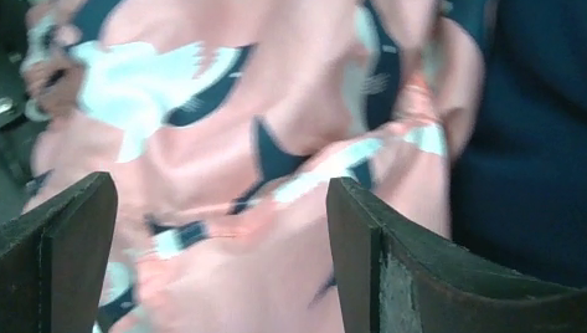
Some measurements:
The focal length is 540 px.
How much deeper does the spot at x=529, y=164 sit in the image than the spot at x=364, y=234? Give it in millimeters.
Something like 137mm.

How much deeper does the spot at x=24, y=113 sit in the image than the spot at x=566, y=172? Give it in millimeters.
Something like 136mm.

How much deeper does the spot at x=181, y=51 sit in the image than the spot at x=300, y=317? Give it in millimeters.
Something like 42mm.

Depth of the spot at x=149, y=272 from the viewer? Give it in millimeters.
Roughly 215mm from the viewpoint.

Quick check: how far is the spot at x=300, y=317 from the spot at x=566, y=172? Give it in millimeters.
The distance is about 118mm.

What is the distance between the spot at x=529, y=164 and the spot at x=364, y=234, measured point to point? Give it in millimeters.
Just about 163mm.

